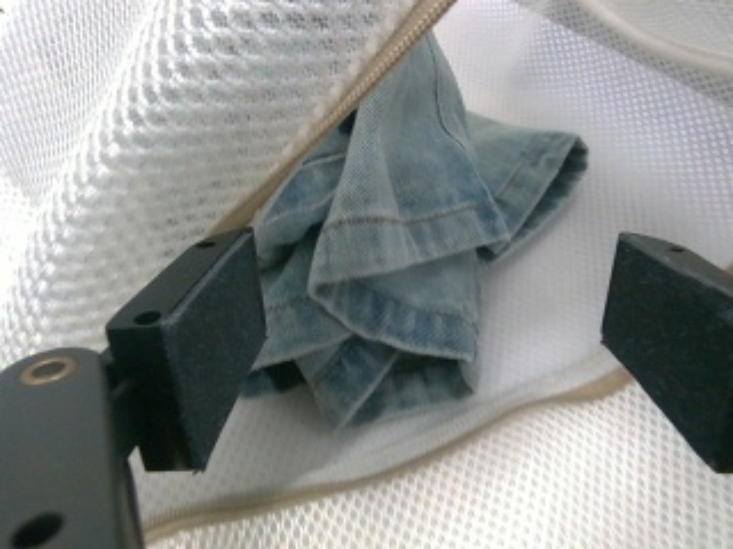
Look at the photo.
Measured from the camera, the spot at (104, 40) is 7 inches away.
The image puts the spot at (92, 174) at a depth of 4 inches.
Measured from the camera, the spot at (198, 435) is 3 inches away.
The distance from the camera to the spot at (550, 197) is 10 inches.
